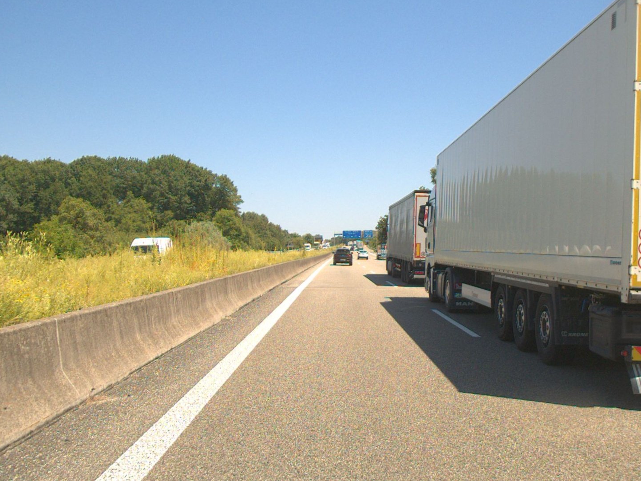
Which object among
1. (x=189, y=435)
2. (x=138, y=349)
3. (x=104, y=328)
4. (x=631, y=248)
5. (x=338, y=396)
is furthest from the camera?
(x=138, y=349)

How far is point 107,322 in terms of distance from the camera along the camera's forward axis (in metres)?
8.43

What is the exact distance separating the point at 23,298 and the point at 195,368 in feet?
8.59

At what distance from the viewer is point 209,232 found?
20987mm

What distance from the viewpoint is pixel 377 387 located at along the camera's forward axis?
7941 mm

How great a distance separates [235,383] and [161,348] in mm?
2276

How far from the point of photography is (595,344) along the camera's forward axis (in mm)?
8098

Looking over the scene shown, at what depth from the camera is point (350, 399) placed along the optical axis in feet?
24.2

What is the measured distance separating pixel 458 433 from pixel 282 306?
44.3 feet

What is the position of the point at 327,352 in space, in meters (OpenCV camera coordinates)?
(0.10, 1.59, 10.68)

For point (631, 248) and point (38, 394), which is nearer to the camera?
point (38, 394)

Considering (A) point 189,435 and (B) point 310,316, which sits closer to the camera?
(A) point 189,435

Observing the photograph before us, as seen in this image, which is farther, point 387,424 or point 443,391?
point 443,391

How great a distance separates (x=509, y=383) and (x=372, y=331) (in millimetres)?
5434

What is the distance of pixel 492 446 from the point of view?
5.56m

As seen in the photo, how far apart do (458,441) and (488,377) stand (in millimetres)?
3063

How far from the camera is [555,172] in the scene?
9387mm

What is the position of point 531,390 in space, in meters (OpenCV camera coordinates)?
(2.33, 1.57, 7.80)

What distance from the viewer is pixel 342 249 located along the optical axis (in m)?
72.5

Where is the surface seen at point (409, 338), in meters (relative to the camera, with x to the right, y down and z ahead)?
(1.56, 1.63, 12.50)

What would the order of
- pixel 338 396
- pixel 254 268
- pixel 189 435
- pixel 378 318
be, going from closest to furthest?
1. pixel 189 435
2. pixel 338 396
3. pixel 378 318
4. pixel 254 268

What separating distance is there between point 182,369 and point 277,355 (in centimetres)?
175

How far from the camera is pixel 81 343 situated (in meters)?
7.56
